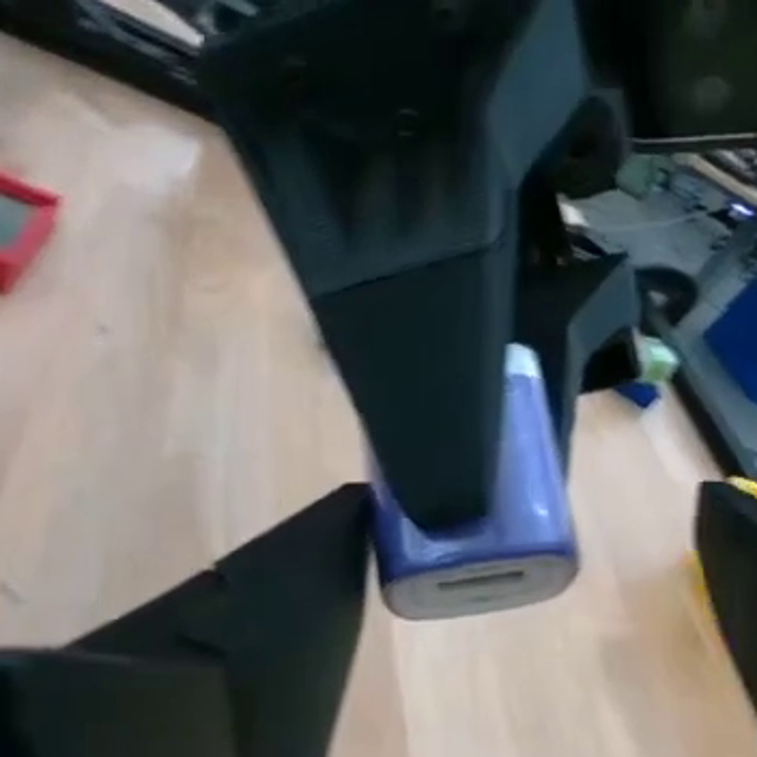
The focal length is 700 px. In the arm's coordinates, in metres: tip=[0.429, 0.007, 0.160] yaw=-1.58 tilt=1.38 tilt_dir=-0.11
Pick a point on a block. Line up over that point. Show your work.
Block: at (484, 527)
Going straight down, the gripper lands at: (534, 506)
Error right in the picture ≈ -0.012 m
Error up in the picture ≈ -0.013 m
Picture right, in the arm's axes = (cos(yaw), sin(yaw)) = (cos(-1.58), sin(-1.58)) = (-0.009, -1.000)
Picture up, in the arm's axes = (-sin(yaw), cos(yaw)) = (1.000, -0.009)
Move = error right * picture right + error up * picture up = -0.012 * (-0.009, -1.000) + (-0.013) * (1.000, -0.009) = (-0.013, 0.012) m
Target = tip + move = (0.429, 0.007) + (-0.013, 0.012) = (0.416, 0.019) m
Length of the move = sqrt((-0.013)^2 + 0.012^2) = 0.018 m
Lined up to begin with (within 0.02 m)? 0.018 < 0.02, so yes
